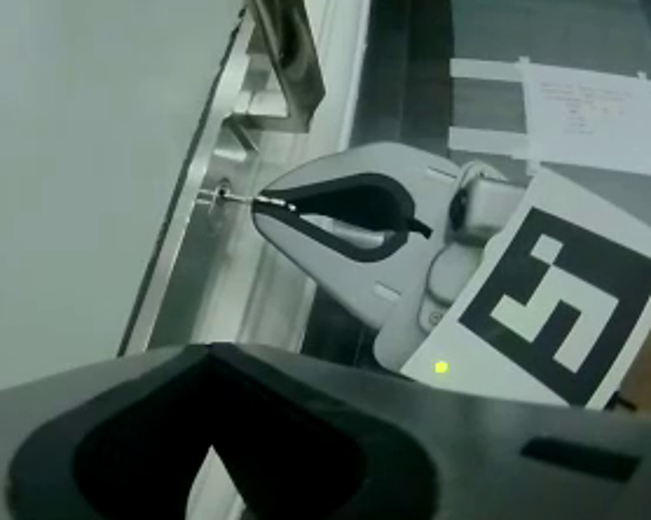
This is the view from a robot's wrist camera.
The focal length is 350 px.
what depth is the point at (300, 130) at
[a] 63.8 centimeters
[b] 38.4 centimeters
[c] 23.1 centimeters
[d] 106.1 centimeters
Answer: c
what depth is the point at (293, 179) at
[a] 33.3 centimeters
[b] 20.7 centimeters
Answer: b
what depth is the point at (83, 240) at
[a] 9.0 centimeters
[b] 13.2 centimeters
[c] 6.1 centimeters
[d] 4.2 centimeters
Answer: b
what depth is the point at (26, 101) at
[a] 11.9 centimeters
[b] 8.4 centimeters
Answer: b
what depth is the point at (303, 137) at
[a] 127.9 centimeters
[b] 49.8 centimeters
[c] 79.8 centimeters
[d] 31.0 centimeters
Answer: d
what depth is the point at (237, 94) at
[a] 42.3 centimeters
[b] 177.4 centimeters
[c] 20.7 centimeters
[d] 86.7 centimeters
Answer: c
